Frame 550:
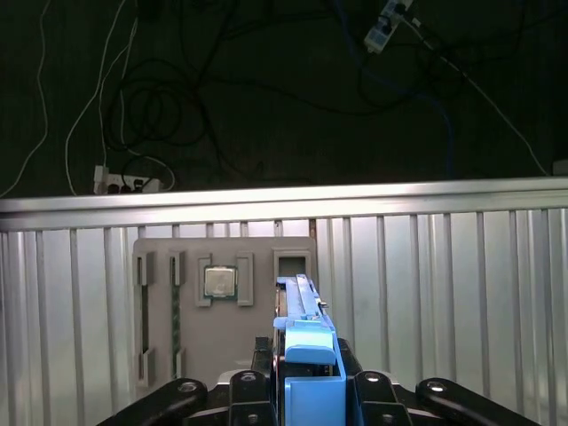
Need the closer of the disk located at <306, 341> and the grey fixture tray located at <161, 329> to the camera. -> The disk is closer to the camera.
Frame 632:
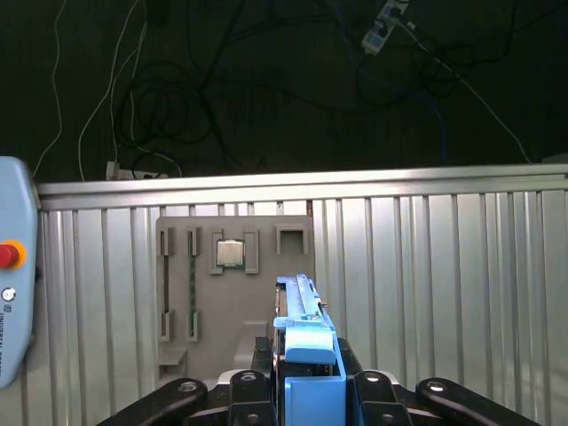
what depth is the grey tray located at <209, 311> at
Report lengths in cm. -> Estimated at 46.7 centimetres.
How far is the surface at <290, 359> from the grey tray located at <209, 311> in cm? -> approx 36.5 centimetres
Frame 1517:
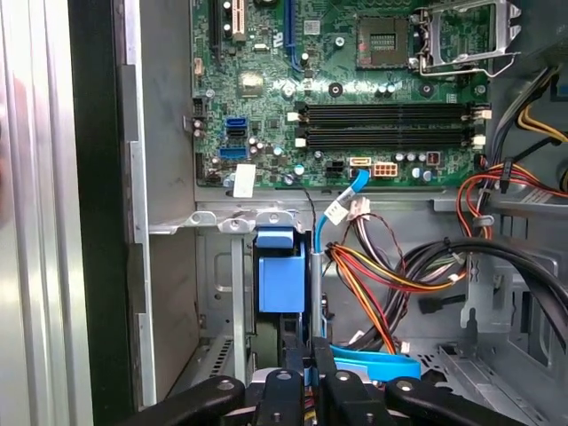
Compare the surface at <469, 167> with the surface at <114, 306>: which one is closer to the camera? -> The surface at <114, 306> is closer to the camera.
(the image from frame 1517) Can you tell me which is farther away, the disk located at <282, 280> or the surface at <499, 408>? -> The more distant is the surface at <499, 408>.
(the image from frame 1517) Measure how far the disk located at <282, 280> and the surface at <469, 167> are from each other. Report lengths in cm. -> ~21.5 centimetres
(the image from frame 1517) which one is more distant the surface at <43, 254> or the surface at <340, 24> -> The farther one is the surface at <43, 254>.
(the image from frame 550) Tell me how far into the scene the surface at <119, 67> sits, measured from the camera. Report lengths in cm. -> That's 124.8 centimetres.
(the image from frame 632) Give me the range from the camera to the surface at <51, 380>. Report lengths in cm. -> The depth is 47.4 centimetres.
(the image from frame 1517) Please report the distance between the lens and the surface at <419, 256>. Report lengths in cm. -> About 26.7 centimetres from the camera.
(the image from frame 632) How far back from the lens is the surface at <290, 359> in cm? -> Somewhere near 12.4 centimetres.
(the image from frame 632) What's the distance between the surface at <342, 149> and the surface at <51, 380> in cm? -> About 112.1 centimetres.
